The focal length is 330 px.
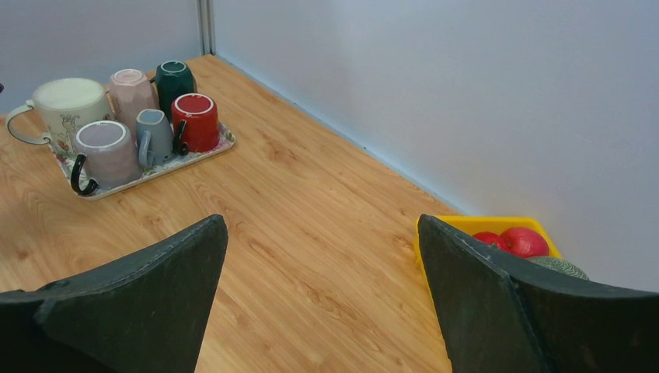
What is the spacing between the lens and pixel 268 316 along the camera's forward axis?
18.61 inches

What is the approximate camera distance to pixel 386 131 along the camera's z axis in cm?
73.5

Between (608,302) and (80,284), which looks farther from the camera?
(80,284)

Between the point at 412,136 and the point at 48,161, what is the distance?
690mm

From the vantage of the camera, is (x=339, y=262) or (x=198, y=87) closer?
(x=339, y=262)

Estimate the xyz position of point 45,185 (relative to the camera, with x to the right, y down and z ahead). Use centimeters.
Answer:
(-47.3, 0.1, 55.6)

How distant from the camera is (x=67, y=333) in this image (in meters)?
0.059

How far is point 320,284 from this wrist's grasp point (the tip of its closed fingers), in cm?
39.7

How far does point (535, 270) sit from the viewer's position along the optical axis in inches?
3.42

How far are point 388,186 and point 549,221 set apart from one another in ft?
0.985

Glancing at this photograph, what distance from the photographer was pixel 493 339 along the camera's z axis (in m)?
0.088

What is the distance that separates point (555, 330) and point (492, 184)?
63.9cm

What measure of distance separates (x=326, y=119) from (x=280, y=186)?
255 mm

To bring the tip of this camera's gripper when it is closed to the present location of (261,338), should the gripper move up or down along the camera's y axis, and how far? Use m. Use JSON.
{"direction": "down", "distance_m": 0.191}

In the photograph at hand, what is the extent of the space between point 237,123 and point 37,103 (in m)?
0.346

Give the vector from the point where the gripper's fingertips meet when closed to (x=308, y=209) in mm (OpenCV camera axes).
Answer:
(-26, 28, 472)

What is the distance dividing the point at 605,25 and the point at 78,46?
0.968 metres

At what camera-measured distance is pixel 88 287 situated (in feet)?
0.234

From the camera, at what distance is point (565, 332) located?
0.061 meters

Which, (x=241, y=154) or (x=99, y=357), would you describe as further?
(x=241, y=154)

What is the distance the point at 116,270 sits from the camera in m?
0.085

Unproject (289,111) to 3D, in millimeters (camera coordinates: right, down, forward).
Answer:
(-90, -180, 823)

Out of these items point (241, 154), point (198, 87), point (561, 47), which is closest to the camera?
point (561, 47)

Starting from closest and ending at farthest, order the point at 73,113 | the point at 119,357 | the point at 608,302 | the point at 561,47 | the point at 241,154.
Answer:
the point at 608,302, the point at 119,357, the point at 561,47, the point at 73,113, the point at 241,154

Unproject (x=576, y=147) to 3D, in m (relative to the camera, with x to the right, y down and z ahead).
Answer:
(0.397, -0.059, 0.524)

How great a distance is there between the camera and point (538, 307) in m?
0.069

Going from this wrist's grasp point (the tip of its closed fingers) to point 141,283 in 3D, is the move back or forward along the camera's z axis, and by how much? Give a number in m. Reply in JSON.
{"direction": "back", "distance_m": 0.068}
